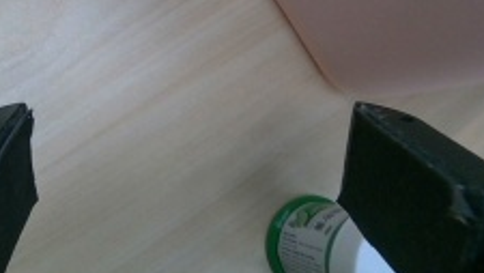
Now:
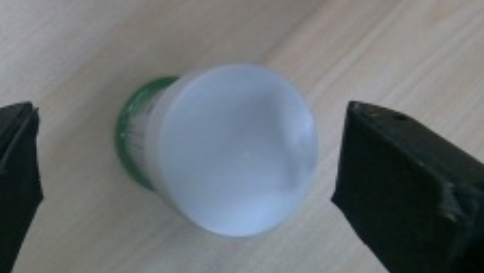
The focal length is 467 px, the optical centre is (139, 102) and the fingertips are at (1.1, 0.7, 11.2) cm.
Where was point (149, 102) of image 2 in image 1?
[313, 219]
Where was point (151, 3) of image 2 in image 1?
[304, 133]
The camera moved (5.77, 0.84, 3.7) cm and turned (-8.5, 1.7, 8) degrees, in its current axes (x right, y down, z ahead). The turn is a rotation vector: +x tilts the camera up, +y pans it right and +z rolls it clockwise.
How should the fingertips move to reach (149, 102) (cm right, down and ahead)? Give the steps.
In image 1: (313, 219)
Lens distortion: small
Without the rotation = (313, 219) rotated by (8.5, -1.7, -8) degrees = (303, 124)
Shift in x = 303 − 149 = 154 px
Pixels from centre = 303 − 139 = 164 px
Depth = (focal length × move right − pixels from centre × move ahead) / shift = (467 × 5.77 − 164 × 3.7) / 154 = (2694.59 − 606.8) / 154 = 2087.79 / 154 = 13.6 cm
Right of the camera = (x − centre x) × depth / focal length = (149 − 139) × 13.6 / 467 = 0.3 cm
Down from the camera = (y − centre y) × depth / focal length = (102 − 102) × 13.6 / 467 = 0.0 cm
From the fingertips = (right, down, depth) − fingertips = (0.3, 0.0, 13.6) − (1.1, 0.7, 11.2) = (-0.8, -0.7, 2.4) cm
Would closing now pinch that exact spot? no
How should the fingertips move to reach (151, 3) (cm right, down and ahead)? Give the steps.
In image 1: (304, 133)
Lens distortion: small
Without the rotation = (304, 133) rotated by (8.5, -1.7, -8) degrees = (287, 42)
Shift in x = 287 − 151 = 136 px
Pixels from centre = 287 − 139 = 148 px
Depth = (focal length × move right − pixels from centre × move ahead) / shift = (467 × 5.77 − 148 × 3.7) / 136 = (2694.59 − 547.6) / 136 = 2146.99 / 136 = 15.8 cm
Right of the camera = (x − centre x) × depth / focal length = (151 − 139) × 15.8 / 467 = 0.4 cm
Down from the camera = (y − centre y) × depth / focal length = (3 − 102) × 15.8 / 467 = -3.3 cm
From the fingertips = (right, down, depth) − fingertips = (0.4, -3.3, 15.8) − (1.1, 0.7, 11.2) = (-0.7, -4.0, 4.6) cm
Would closing now pinch that exact spot? no
